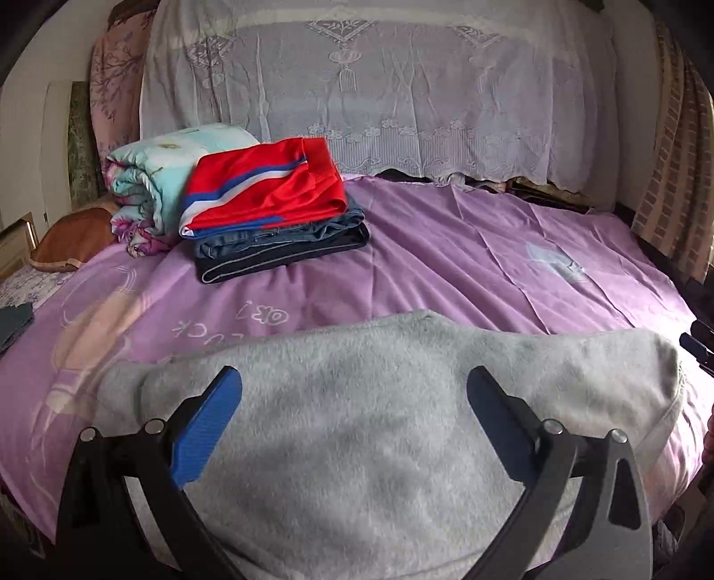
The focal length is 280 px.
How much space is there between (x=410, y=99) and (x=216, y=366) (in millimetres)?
886

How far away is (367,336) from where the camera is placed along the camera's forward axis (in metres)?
0.193

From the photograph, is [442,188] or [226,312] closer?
[226,312]

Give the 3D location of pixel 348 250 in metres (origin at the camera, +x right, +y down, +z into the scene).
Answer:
(-0.008, -0.064, 0.404)

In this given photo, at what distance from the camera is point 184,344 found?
8.77 inches

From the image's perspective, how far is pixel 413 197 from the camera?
666 mm

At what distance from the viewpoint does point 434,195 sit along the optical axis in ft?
2.298

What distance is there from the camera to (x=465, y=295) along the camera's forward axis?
0.342m

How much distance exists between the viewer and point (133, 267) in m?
0.333

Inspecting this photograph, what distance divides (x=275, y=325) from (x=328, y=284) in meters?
0.083

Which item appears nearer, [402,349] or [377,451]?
[377,451]

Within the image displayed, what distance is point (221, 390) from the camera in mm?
90

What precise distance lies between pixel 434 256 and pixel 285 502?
1.246 feet

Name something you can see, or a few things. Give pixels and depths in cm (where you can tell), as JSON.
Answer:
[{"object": "white lace cloth", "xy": [379, 89]}, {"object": "big bed", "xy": [446, 250], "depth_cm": 44.0}, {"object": "brick-pattern curtain", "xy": [678, 179]}]

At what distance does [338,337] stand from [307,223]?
0.241 metres

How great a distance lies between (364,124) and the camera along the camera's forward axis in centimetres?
74.3

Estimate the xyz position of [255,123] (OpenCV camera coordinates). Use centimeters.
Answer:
(-31.6, -54.5, 71.5)

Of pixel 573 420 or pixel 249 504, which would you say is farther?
pixel 573 420
